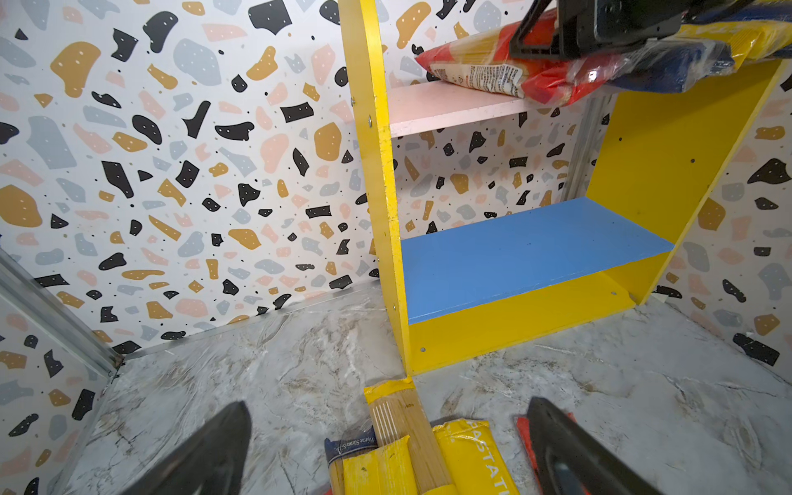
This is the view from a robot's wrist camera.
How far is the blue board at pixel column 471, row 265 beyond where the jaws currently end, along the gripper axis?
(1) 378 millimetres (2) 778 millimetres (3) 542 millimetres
(1)
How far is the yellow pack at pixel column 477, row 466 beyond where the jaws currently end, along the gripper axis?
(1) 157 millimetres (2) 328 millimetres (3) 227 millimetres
(1)
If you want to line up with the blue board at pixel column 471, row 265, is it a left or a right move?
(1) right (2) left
(1)
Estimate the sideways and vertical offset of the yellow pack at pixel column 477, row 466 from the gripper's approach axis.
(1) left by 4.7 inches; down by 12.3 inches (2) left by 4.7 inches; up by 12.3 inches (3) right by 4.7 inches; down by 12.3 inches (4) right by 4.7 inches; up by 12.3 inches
(3)
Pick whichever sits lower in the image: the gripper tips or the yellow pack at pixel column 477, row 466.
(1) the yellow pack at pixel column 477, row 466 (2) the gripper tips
(1)
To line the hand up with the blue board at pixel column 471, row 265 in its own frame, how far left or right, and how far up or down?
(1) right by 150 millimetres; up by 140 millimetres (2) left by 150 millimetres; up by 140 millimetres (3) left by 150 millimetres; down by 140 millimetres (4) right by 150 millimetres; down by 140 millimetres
(4)
